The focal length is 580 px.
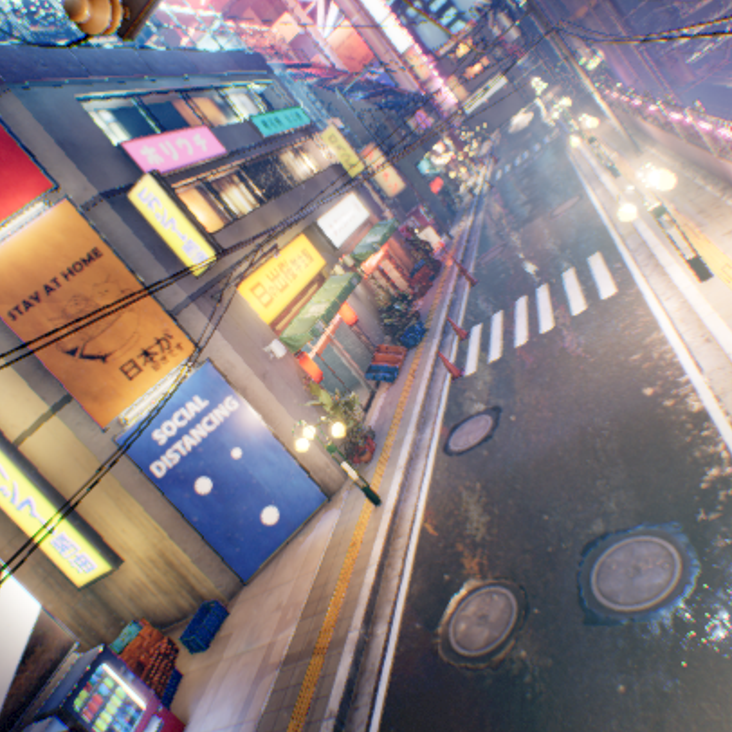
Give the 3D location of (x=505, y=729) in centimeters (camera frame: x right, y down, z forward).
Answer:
(145, 385, 664)

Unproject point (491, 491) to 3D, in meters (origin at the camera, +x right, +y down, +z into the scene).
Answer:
(2.10, 2.11, 10.37)

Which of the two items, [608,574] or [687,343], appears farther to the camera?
[687,343]

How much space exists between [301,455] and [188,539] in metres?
3.16

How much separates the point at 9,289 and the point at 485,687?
11.1 metres

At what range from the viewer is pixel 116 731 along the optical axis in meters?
9.38

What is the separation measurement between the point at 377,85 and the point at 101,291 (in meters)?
43.7

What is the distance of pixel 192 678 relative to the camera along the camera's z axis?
449 inches

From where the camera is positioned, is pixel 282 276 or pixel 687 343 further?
pixel 282 276

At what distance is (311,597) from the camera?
36.0ft

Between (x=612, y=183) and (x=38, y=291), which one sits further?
(x=612, y=183)

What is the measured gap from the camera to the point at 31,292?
37.5ft

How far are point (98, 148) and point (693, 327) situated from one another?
12930 millimetres

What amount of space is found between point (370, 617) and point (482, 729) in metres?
3.06

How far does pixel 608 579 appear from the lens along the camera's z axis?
735 cm

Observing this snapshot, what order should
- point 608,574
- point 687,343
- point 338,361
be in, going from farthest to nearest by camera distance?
point 338,361 → point 687,343 → point 608,574

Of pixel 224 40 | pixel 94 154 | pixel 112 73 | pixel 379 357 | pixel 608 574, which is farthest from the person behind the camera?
pixel 224 40

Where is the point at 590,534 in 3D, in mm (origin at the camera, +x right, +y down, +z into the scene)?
(2906, 2177, 8109)

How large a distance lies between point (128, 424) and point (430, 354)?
9220mm

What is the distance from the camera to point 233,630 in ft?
39.1

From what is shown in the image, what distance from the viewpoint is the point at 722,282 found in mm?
10538

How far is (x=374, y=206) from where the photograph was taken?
26571 millimetres

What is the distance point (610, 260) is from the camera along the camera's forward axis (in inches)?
597
